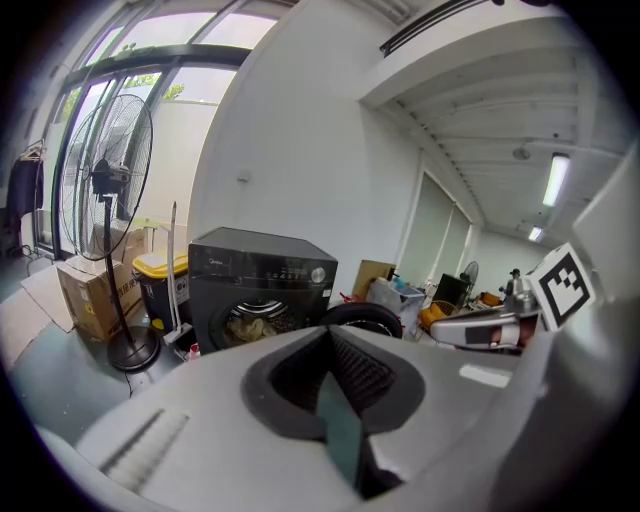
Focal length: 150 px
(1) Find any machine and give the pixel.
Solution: (261, 291)
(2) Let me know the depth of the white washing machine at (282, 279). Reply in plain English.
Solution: I can't see the white washing machine here.
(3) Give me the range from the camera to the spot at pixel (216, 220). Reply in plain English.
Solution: That's 39.4 inches.
